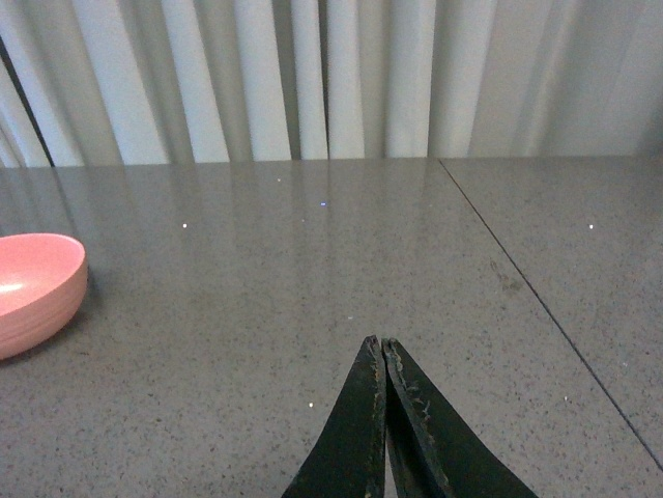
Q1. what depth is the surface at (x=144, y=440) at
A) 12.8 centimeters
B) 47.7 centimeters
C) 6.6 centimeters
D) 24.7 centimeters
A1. D) 24.7 centimeters

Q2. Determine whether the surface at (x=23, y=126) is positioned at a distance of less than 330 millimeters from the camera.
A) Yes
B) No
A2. B) No

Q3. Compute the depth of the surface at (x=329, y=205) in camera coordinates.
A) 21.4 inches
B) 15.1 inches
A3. A) 21.4 inches

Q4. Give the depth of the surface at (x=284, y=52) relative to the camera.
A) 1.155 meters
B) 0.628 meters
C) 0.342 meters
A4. B) 0.628 meters

